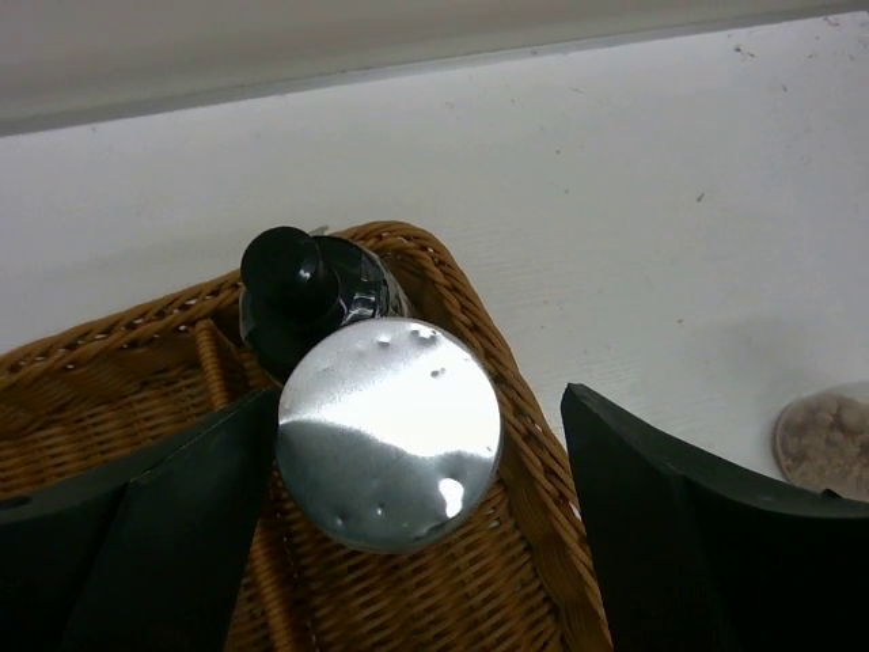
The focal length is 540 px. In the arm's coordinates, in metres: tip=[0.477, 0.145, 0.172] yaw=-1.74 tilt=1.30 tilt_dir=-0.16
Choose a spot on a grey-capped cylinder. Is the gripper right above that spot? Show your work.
Grey-capped cylinder: pixel (390, 417)
Going straight down, the gripper lands at: (418, 399)
Gap right in the picture ≈ -0.007 m
Gap up in the picture ≈ -0.009 m
Picture right, in the arm's axes = (cos(yaw), sin(yaw)) = (cos(-1.74), sin(-1.74)) = (-0.168, -0.986)
Picture up, in the arm's axes = (-sin(yaw), cos(yaw)) = (0.986, -0.168)
Move = gap right · picture right + gap up · picture up = -0.007 · (-0.168, -0.986) + (-0.009) · (0.986, -0.168) = (-0.008, 0.008) m
Target = tip + move = (0.477, 0.145) + (-0.008, 0.008) = (0.469, 0.153) m
Distance to move = √((-0.008)² + 0.008²) = 0.011 m
Lined up (within 0.02 m)? 0.011 < 0.02, so yes
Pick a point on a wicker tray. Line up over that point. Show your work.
Wicker tray: pixel (91, 393)
Going straight down, the gripper lands at: (418, 399)
Gap right in the picture ≈ -0.179 m
Gap up in the picture ≈ 0.042 m
Picture right, in the arm's axes = (cos(yaw), sin(yaw)) = (cos(-1.74), sin(-1.74)) = (-0.168, -0.986)
Picture up, in the arm's axes = (-sin(yaw), cos(yaw)) = (0.986, -0.168)
Move = gap right · picture right + gap up · picture up = -0.179 · (-0.168, -0.986) + 0.042 · (0.986, -0.168) = (0.071, 0.169) m
Target = tip + move = (0.477, 0.145) + (0.071, 0.169) = (0.548, 0.314) m
Distance to move = √(0.071² + 0.169²) = 0.183 m
Already lined up (within 0.02 m)? 0.183 ≥ 0.02, so no
